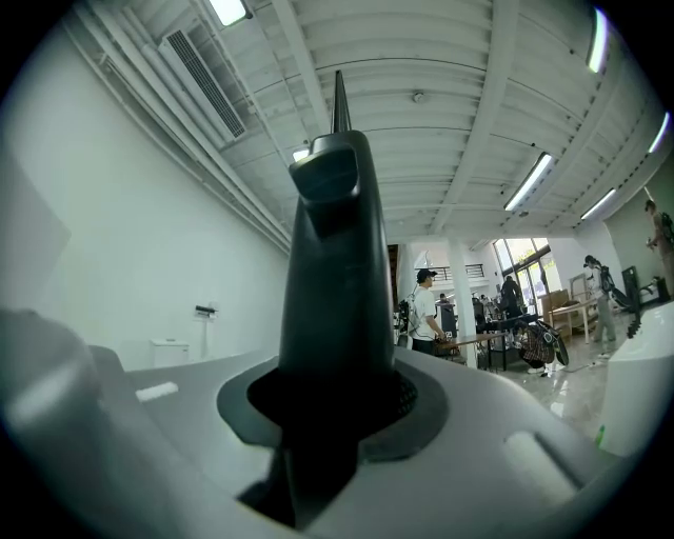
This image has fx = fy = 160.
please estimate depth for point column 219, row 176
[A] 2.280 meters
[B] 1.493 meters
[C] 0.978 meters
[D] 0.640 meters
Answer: B
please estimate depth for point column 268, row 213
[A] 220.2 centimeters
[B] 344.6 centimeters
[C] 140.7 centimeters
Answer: A
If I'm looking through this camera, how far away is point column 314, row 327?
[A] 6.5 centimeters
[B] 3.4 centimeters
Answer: A
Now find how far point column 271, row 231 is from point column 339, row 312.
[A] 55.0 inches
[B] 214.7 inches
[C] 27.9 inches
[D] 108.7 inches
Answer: D
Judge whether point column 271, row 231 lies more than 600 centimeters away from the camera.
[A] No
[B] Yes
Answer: A
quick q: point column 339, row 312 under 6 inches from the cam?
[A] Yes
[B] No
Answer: A
